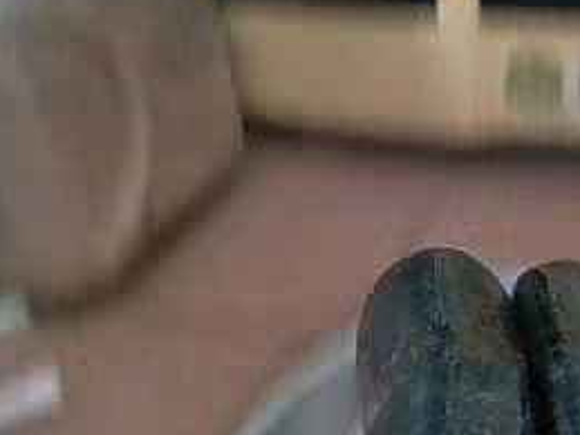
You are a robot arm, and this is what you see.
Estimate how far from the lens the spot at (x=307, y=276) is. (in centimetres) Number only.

30.2

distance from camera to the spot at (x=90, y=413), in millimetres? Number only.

266

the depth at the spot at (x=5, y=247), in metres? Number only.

0.285

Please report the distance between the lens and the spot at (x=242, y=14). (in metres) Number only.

0.331

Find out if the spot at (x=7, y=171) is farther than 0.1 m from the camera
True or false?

True

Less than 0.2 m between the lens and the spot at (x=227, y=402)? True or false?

False

